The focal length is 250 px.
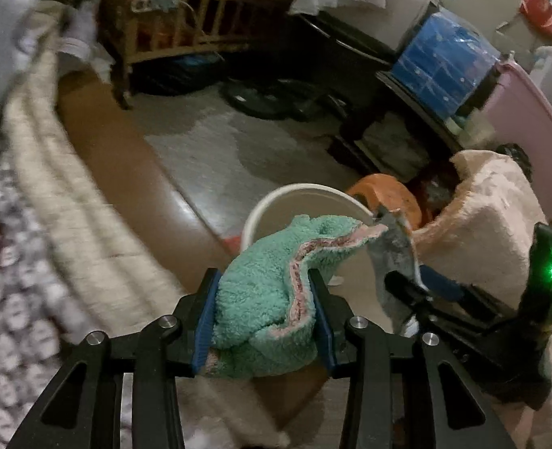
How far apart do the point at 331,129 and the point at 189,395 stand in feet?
4.167

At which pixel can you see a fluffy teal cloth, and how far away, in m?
(266, 316), 0.094 m

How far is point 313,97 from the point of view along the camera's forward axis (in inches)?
43.86

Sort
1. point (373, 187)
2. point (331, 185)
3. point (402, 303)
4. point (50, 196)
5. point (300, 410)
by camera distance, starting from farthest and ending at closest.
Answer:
point (331, 185), point (373, 187), point (402, 303), point (300, 410), point (50, 196)

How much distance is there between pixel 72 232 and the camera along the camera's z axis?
0.387 ft

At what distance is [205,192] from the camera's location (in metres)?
0.756

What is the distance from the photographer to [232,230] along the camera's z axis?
28.70 inches

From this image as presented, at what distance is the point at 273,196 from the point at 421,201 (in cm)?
78.8

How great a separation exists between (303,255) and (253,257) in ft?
0.077

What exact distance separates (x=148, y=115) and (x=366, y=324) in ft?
3.366

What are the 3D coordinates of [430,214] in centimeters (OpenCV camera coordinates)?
(59.8, -3.5, 82.6)

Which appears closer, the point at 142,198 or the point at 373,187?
the point at 142,198

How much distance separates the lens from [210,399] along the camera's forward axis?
0.115 meters

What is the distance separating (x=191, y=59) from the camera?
2.735 ft

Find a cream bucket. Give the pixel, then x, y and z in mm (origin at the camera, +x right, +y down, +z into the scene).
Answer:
[266, 203], at (-12, -26, 315)

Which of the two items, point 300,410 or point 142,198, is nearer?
point 300,410

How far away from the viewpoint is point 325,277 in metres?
0.124

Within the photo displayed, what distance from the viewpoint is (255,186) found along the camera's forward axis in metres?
0.833

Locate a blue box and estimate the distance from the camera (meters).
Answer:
(443, 58), 0.554 meters

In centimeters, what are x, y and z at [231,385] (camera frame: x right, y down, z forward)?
(-2.4, 9.4, 12.2)
